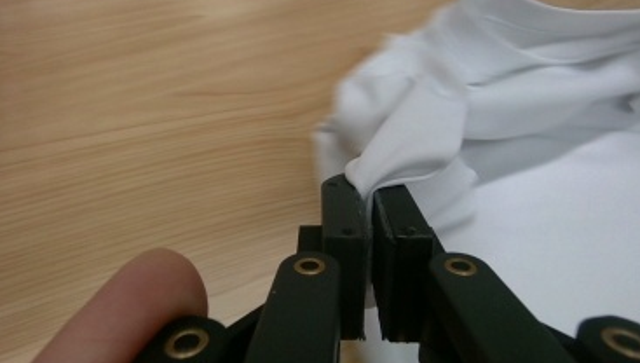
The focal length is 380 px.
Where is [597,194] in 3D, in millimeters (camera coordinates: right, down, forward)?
(113, 5, 151)

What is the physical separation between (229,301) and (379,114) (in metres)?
0.081

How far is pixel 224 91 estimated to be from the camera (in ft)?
0.591

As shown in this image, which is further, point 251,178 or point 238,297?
point 251,178

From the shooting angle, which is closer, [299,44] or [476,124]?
[476,124]

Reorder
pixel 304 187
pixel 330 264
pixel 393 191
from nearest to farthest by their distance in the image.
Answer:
pixel 330 264, pixel 393 191, pixel 304 187

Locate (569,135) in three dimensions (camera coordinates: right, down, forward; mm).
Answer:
(112, -21, 167)

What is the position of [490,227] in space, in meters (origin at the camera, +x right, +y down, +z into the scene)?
(0.065, 0.018, 0.142)

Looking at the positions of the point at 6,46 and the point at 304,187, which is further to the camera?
the point at 6,46

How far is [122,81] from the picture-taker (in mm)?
182

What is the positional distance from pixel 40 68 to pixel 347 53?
0.151 metres

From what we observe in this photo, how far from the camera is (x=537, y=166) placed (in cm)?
15.8

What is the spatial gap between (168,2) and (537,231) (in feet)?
0.733

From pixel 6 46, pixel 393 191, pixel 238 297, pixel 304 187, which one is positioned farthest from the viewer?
pixel 6 46

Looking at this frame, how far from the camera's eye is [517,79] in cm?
16.6

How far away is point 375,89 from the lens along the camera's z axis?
0.139m

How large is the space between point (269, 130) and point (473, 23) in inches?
4.09

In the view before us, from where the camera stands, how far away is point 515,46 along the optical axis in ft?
0.562

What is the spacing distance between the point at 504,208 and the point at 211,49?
0.159 meters

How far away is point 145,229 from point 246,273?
42 millimetres

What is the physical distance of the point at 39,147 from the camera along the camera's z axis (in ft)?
0.521

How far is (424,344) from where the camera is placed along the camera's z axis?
7.3 cm

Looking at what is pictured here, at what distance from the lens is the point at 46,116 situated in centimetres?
16.9
